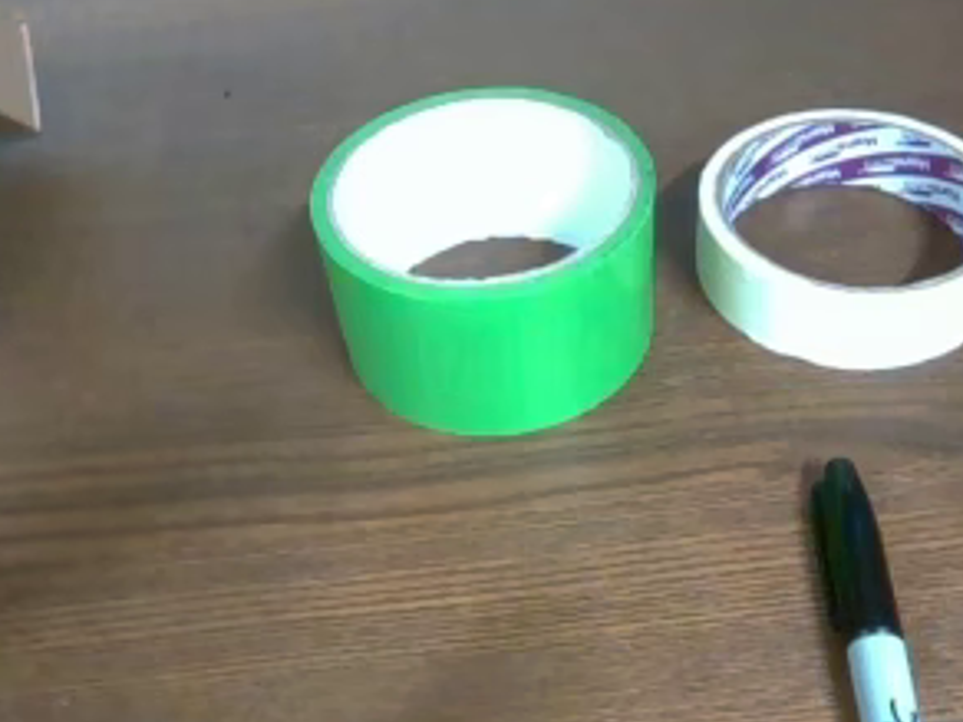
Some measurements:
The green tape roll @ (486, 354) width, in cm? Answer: 8.1 cm
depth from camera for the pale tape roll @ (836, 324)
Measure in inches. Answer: 11.3 in
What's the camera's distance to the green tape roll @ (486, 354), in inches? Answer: 10.4 in
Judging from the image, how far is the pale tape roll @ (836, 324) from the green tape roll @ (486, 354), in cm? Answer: 9.5 cm
